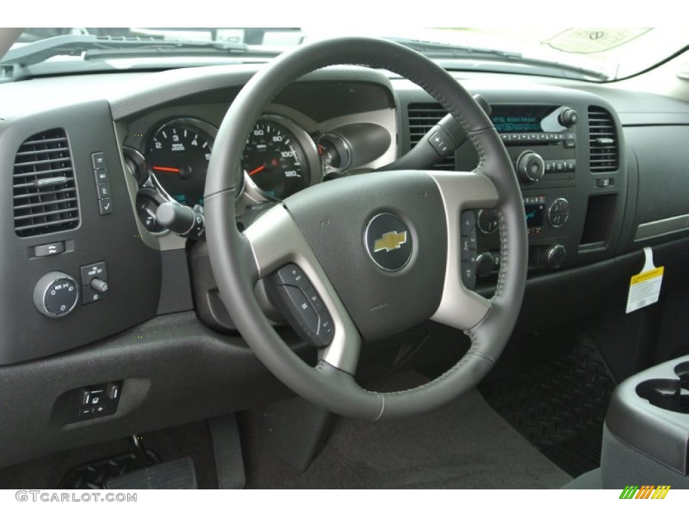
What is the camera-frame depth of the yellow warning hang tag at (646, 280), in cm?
219.7
